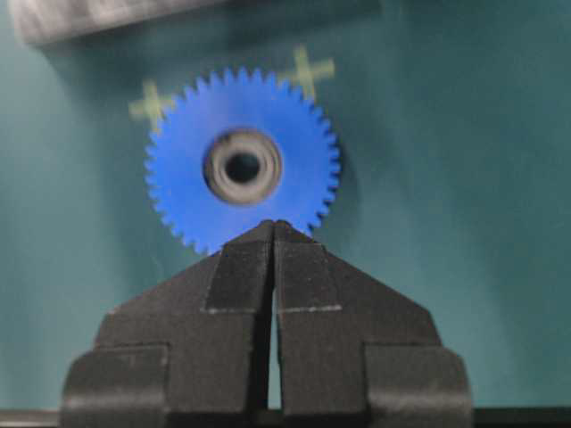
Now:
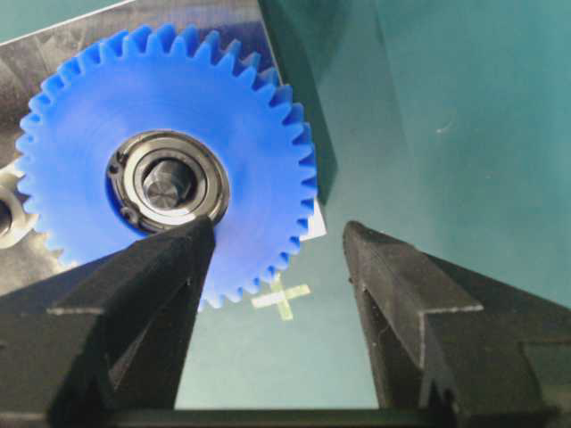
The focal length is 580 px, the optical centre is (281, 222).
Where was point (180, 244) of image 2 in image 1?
on the gripper
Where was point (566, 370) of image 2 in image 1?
on the gripper
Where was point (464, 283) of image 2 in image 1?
on the gripper
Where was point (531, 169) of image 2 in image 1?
out of view
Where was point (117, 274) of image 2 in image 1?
on the gripper
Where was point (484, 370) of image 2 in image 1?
on the gripper
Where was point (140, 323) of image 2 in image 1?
on the gripper
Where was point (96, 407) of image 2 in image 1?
on the gripper
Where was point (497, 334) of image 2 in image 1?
on the gripper
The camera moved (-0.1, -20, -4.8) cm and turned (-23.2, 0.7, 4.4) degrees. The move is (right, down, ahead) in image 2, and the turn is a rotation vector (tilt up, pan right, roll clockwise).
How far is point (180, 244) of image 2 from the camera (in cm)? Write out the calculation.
In image 1: it moves with the camera, so can't triangulate
Depth ≈ 13.4 cm
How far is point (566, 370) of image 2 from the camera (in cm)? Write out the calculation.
In image 1: it moves with the camera, so can't triangulate
Depth ≈ 7.8 cm
